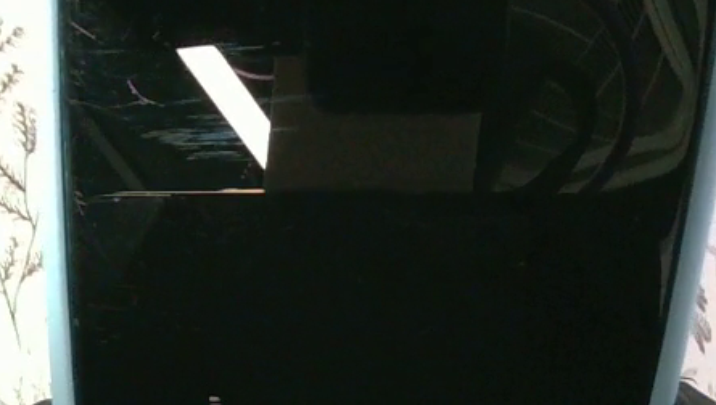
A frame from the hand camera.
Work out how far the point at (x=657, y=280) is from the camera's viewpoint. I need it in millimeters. It's about 79 mm away.
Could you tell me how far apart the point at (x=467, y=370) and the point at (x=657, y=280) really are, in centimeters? Close to 2.4 cm.
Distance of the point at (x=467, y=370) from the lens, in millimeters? It's roughly 83 mm from the lens.
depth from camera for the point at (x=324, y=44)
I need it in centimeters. Estimated at 7.2 cm.
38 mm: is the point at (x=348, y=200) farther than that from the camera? yes
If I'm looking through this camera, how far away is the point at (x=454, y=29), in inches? The point at (x=454, y=29) sits about 2.8 in away.
